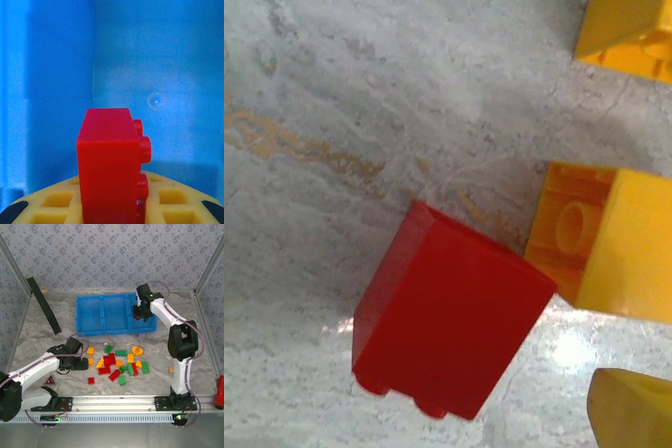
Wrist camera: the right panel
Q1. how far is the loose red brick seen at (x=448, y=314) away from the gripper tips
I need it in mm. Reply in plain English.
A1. The separation between the fingertips and the loose red brick seen at (x=448, y=314) measures 23 mm.

